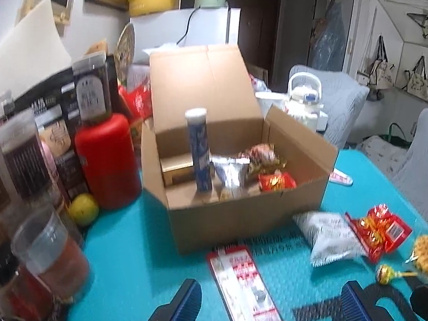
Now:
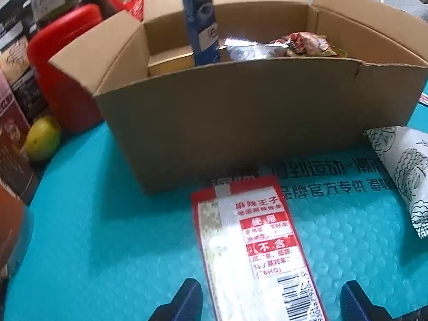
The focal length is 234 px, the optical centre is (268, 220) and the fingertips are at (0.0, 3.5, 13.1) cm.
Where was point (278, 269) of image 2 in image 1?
[251, 285]
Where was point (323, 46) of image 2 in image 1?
[271, 157]
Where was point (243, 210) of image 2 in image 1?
[232, 261]
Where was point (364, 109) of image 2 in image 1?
[290, 207]
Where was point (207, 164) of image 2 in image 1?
[212, 240]
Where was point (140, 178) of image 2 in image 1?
[178, 247]
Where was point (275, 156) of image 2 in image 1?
[246, 234]
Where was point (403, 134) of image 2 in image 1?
[310, 217]
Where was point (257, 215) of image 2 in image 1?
[239, 263]
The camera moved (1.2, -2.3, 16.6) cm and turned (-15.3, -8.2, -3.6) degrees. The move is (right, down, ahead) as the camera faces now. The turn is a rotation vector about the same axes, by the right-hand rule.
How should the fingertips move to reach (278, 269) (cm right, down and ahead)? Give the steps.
Match in image 1: (251, 285)
Lens distortion: small
With the camera's turn undone = (251, 285) rotated by (15.3, 8.2, 3.6) degrees = (283, 221)
Shift in y = 221 - 269 = -48 px
Pixels from centre = 221 - 220 = 1 px
Depth = (focal length * move down - pixels from centre * move ahead) / shift = (234 * (-2.3) - 1 * 16.6) / (-48) = (-538.2 - 16.6) / (-48) = -554.8 / (-48) = 11.6 cm
Right of the camera = (x - centre x) * depth / focal length = (278 - 268) * 11.6 / 234 = 0.5 cm
Down from the camera = (y - centre y) * depth / focal length = (269 - 220) * 11.6 / 234 = 2.4 cm
Offset = (right, down, depth) - fingertips = (0.5, 2.4, 11.6) - (0.0, 3.5, 13.1) = (0.5, -1.1, -1.5) cm
Would closing now pinch that exact spot? maybe
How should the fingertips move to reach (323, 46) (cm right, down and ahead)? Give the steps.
Match in image 1: (271, 157)
Lens distortion: too large to triangulate
Depth by eye ≈ 21.0 cm
Right of the camera ≈ 6.4 cm
Down from the camera ≈ -20.1 cm
Offset = (right, down, depth) - fingertips = (6.4, -20.1, 21.0) - (0.0, 3.5, 13.1) = (6.4, -23.6, 7.9) cm
Would closing now pinch that exact spot? no
